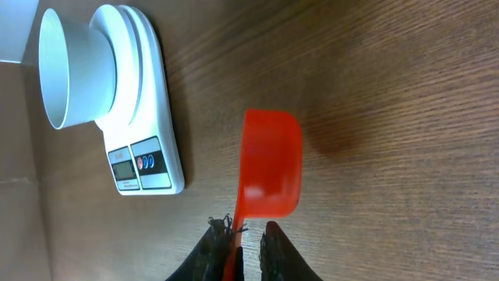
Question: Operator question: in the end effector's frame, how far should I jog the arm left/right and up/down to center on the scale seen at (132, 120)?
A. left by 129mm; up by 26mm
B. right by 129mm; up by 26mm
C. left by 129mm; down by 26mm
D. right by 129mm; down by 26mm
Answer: C

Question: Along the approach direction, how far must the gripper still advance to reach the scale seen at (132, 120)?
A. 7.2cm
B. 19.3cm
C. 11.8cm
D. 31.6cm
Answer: B

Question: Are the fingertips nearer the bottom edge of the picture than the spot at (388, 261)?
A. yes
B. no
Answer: B

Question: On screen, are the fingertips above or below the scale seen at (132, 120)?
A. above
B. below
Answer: B

